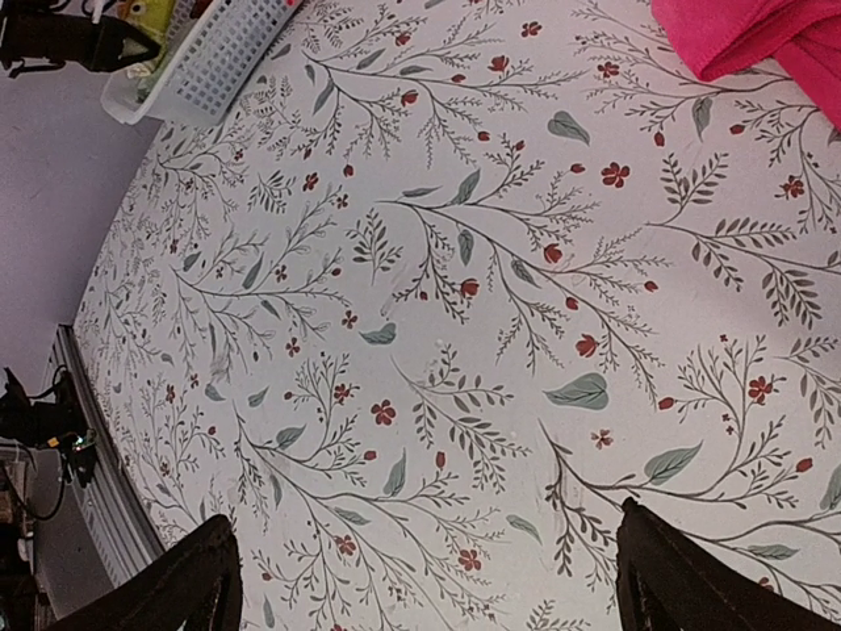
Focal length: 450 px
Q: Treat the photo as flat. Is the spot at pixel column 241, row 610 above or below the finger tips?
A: Below.
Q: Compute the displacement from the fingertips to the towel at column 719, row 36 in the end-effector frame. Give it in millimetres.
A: Right by 167 millimetres; up by 151 millimetres; forward by 167 millimetres.
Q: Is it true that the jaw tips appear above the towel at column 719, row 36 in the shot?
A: No.
